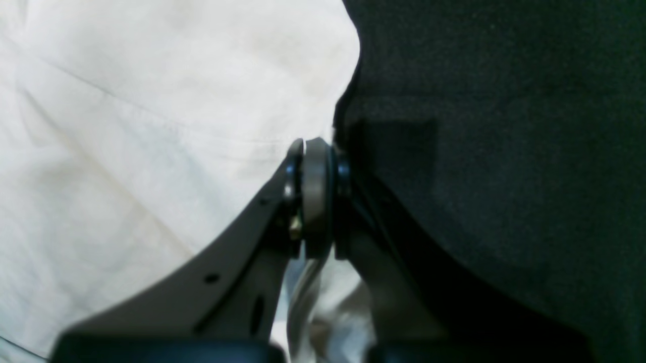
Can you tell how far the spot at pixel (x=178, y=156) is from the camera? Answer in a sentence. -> The estimated depth of the spot at pixel (x=178, y=156) from the camera is 150 millimetres.
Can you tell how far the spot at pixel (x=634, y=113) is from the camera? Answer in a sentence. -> The estimated depth of the spot at pixel (x=634, y=113) from the camera is 118 millimetres.
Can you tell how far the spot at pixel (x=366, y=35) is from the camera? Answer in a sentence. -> The estimated depth of the spot at pixel (x=366, y=35) from the camera is 123 millimetres.
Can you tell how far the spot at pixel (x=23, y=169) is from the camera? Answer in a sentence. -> The estimated depth of the spot at pixel (x=23, y=169) from the camera is 166 millimetres.
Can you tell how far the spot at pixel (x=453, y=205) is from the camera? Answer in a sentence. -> The estimated depth of the spot at pixel (x=453, y=205) from the camera is 139 millimetres.
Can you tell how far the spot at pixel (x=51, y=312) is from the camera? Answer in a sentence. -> The estimated depth of the spot at pixel (x=51, y=312) from the camera is 198 millimetres.
